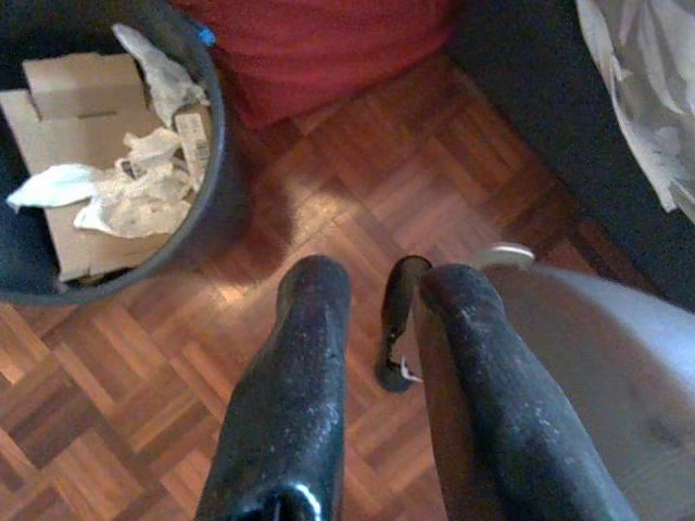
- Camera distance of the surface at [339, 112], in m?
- It's roughly 0.639 meters from the lens.
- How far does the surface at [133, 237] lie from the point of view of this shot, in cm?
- It's roughly 49.0 centimeters from the lens.
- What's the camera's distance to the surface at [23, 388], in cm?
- That's 63.8 centimeters.
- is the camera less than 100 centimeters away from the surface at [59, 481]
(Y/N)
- Y
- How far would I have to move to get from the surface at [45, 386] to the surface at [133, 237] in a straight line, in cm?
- About 32.7 centimeters.
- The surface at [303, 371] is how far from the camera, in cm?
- 6.2 centimeters or so.
